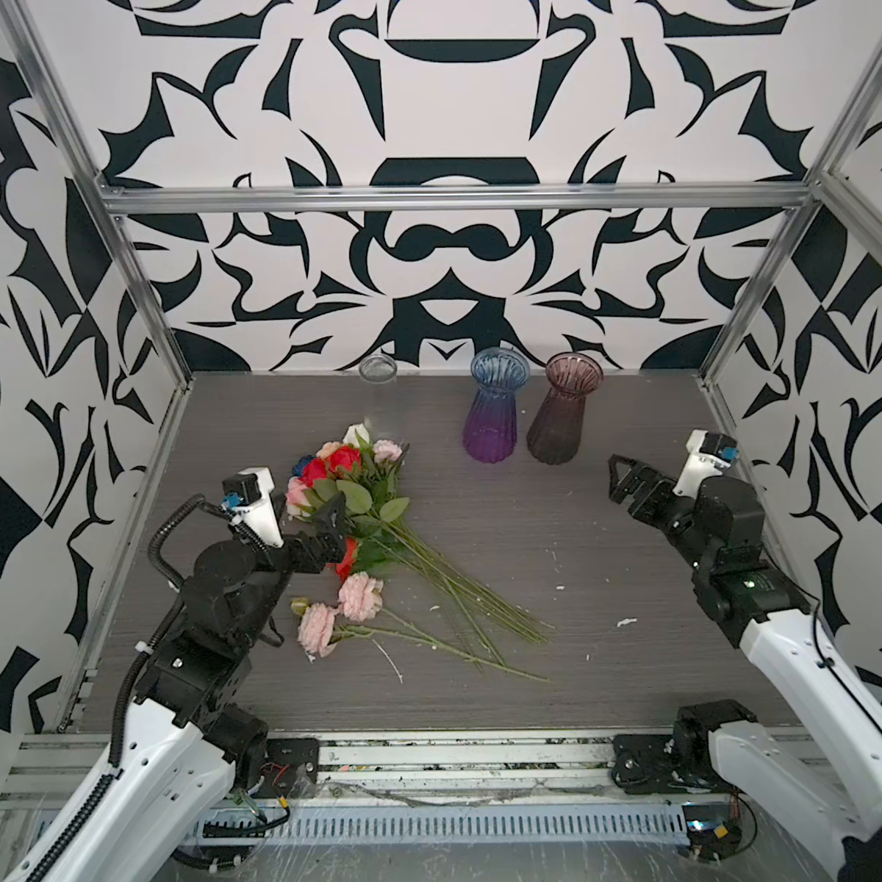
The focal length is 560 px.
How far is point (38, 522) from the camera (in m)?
0.83
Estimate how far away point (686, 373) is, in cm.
127.1
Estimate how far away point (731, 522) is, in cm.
58.1
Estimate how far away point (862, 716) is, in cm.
46.0
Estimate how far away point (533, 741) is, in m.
0.79
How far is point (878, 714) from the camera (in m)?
0.46
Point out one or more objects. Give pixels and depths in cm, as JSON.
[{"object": "smoky pink glass vase", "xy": [570, 375], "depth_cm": 99.8}, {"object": "aluminium front rail", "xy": [488, 771], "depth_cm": 76.1}]
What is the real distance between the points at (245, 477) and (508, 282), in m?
0.71
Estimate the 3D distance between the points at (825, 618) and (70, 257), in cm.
138.1
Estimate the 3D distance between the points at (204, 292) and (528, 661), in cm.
91.2
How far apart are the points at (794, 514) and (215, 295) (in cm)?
118.1
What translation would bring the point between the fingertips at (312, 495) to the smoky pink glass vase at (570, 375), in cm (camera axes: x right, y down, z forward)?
41.1, -18.4, 26.2
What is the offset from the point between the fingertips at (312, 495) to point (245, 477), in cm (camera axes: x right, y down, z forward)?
-5.1, -3.4, -11.4
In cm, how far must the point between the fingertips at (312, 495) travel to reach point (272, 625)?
16.6
